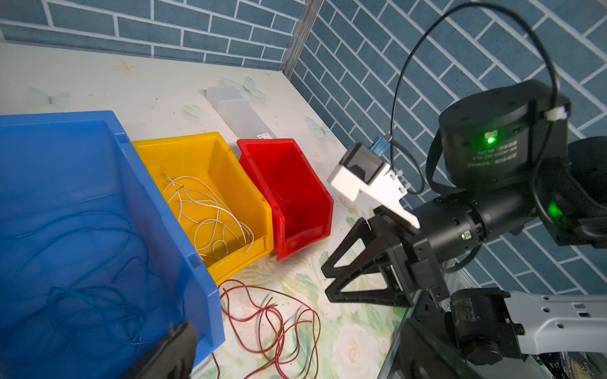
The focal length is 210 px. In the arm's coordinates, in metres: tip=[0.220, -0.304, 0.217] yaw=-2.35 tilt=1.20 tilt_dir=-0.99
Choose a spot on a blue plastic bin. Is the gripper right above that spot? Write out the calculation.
Blue plastic bin: at (79, 188)
Where the gripper would land: (208, 360)
Error right in the picture ≈ -0.179 m
Error up in the picture ≈ 0.140 m
Picture right, in the arm's axes = (cos(yaw), sin(yaw)) = (cos(-2.35), sin(-2.35)) = (-0.703, -0.711)
Picture up, in the arm's axes = (-sin(yaw), cos(yaw)) = (0.711, -0.703)
Move = error right · picture right + error up · picture up = -0.179 · (-0.703, -0.711) + 0.140 · (0.711, -0.703) = (0.225, 0.029) m
Target = tip + move = (0.220, -0.304) + (0.225, 0.029) = (0.445, -0.275) m
Length of the move = √(0.225² + 0.029²) = 0.227 m
Lined up (within 0.02 m)? 0.227 ≥ 0.02, so no
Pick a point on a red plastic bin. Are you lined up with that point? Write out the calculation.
Red plastic bin: at (275, 163)
Where the gripper would land: (208, 360)
Error right in the picture ≈ 0.045 m
Error up in the picture ≈ 0.290 m
Picture right, in the arm's axes = (cos(yaw), sin(yaw)) = (cos(-2.35), sin(-2.35)) = (-0.703, -0.711)
Picture up, in the arm's axes = (-sin(yaw), cos(yaw)) = (0.711, -0.703)
Move = error right · picture right + error up · picture up = 0.045 · (-0.703, -0.711) + 0.290 · (0.711, -0.703) = (0.175, -0.236) m
Target = tip + move = (0.220, -0.304) + (0.175, -0.236) = (0.395, -0.540) m
Length of the move = √(0.175² + (-0.236)²) = 0.294 m
Lined up (within 0.02 m)? 0.294 ≥ 0.02, so no
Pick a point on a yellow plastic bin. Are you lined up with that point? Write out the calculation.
Yellow plastic bin: at (199, 155)
Where the gripper would land: (208, 360)
Error right in the picture ≈ -0.079 m
Error up in the picture ≈ 0.225 m
Picture right, in the arm's axes = (cos(yaw), sin(yaw)) = (cos(-2.35), sin(-2.35)) = (-0.703, -0.711)
Picture up, in the arm's axes = (-sin(yaw), cos(yaw)) = (0.711, -0.703)
Move = error right · picture right + error up · picture up = -0.079 · (-0.703, -0.711) + 0.225 · (0.711, -0.703) = (0.216, -0.102) m
Target = tip + move = (0.220, -0.304) + (0.216, -0.102) = (0.436, -0.406) m
Length of the move = √(0.216² + (-0.102)²) = 0.239 m
Lined up (within 0.02 m)? 0.239 ≥ 0.02, so no
